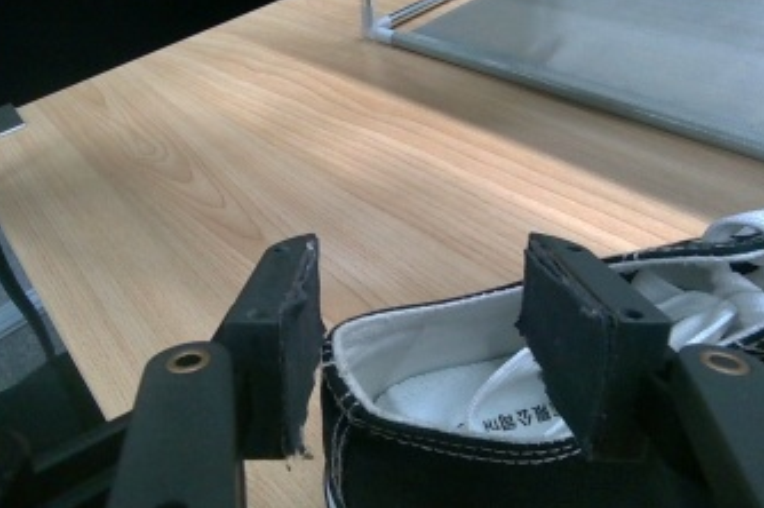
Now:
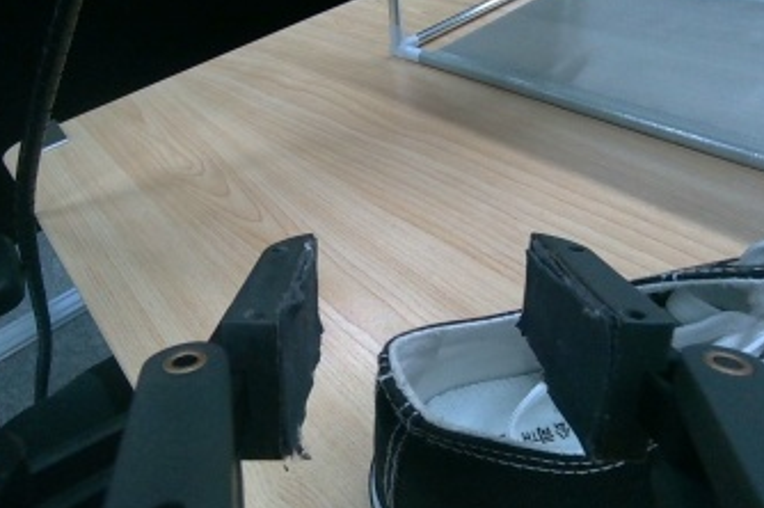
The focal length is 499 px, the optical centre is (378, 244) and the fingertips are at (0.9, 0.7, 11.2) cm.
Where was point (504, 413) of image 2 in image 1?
[465, 401]
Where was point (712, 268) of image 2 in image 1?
[674, 247]
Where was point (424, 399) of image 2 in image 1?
[379, 388]
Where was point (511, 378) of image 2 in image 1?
[474, 365]
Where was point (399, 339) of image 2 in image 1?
[345, 325]
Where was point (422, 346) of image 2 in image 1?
[371, 332]
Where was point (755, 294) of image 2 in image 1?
[718, 273]
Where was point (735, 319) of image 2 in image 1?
[698, 299]
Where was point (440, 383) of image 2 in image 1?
[397, 371]
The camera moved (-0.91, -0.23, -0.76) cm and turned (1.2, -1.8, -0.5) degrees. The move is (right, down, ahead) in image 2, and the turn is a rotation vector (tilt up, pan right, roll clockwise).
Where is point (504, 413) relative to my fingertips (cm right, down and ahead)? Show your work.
Match in image 1: (465, 401)
Lens distortion: small
Without the rotation = (465, 401) rotated by (-1.2, 1.8, 0.5) degrees = (480, 414)
Parallax in x = 480 − 504 = -24 px
Pixels from centre = 480 − 378 = 102 px
Depth = (focal length × move right − pixels from centre × move ahead) ÷ parallax = (499 × (-0.91) − 102 × (-0.76)) ÷ (-24) = (-454.09 − (-77.52)) ÷ (-24) = -376.57 ÷ (-24) = 15.7 cm
Right of the camera = (x − centre x) × depth ÷ focal length = (504 − 378) × 15.7 ÷ 499 = 4.0 cm
Down from the camera = (y − centre y) × depth ÷ focal length = (413 − 244) × 15.7 ÷ 499 = 5.3 cm
Offset = (right, down, depth) − fingertips = (4.0, 5.3, 15.7) − (0.9, 0.7, 11.2) = (3.1, 4.6, 4.5) cm
Between the fingers? no
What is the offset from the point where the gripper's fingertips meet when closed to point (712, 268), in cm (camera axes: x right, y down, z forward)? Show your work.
Match in image 1: (674, 247)
Lens distortion: small
Without the rotation = (674, 247) rotated by (-1.2, 1.8, 0.5) degrees = (696, 260)
Parallax in x = 696 − 712 = -16 px
Pixels from centre = 696 − 378 = 318 px
Depth = (focal length × move right − pixels from centre × move ahead) ÷ parallax = (499 × (-0.91) − 318 × (-0.76)) ÷ (-16) = (-454.09 − (-241.68)) ÷ (-16) = -212.41 ÷ (-16) = 13.3 cm
Right of the camera = (x − centre x) × depth ÷ focal length = (712 − 378) × 13.3 ÷ 499 = 8.9 cm
Down from the camera = (y − centre y) × depth ÷ focal length = (268 − 244) × 13.3 ÷ 499 = 0.6 cm
Offset = (right, down, depth) − fingertips = (8.9, 0.6, 13.3) − (0.9, 0.7, 11.2) = (8.0, -0.1, 2.1) cm
Between the fingers? no
